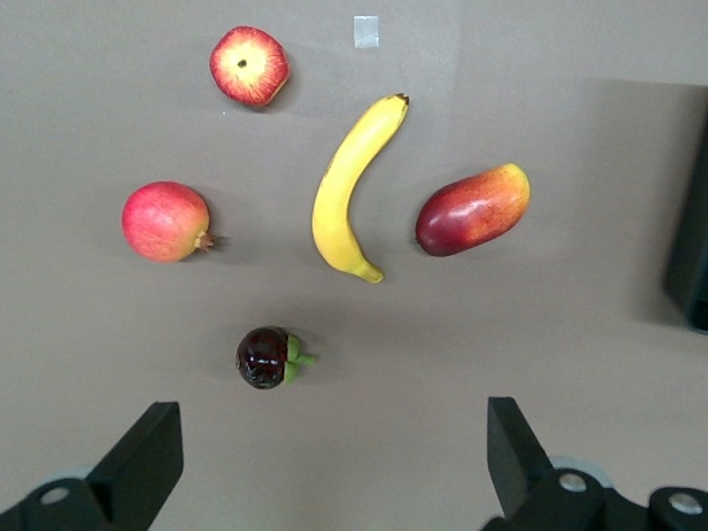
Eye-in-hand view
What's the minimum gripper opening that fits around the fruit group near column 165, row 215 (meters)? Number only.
0.077
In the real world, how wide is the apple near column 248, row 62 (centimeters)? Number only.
6.4
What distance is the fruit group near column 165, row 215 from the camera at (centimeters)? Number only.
46.9
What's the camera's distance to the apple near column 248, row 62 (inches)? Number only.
17.7
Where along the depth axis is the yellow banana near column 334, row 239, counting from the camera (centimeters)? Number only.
50.9
